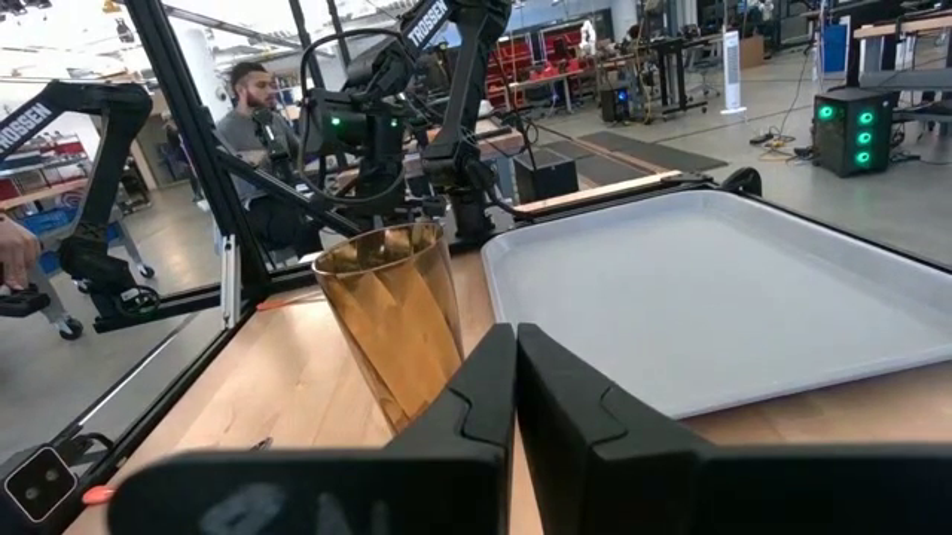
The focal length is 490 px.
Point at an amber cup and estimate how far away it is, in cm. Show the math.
Location: (384, 275)
Opposite edges: (351, 346), (454, 297)
Size in the image = sqrt((454 - 351)^2 + (346 - 297)^2) = 114 px
True size ≈ 7.2 cm
Depth = focal length * true size / size in the image = 490 * 7.2 / 114 = 30.9 cm
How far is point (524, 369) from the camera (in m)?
0.09
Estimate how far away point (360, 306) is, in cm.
28.7
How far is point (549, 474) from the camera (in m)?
0.08
